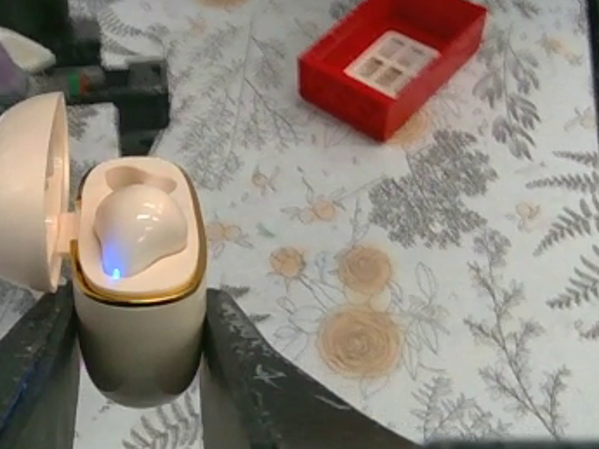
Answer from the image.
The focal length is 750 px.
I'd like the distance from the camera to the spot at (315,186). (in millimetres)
approx. 432 millimetres
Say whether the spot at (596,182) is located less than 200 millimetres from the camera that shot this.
no
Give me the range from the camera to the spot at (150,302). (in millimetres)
approx. 113 millimetres
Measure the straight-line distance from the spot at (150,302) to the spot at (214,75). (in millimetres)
approx. 391 millimetres
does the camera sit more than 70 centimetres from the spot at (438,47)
no
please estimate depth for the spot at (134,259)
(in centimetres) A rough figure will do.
approx. 11 centimetres
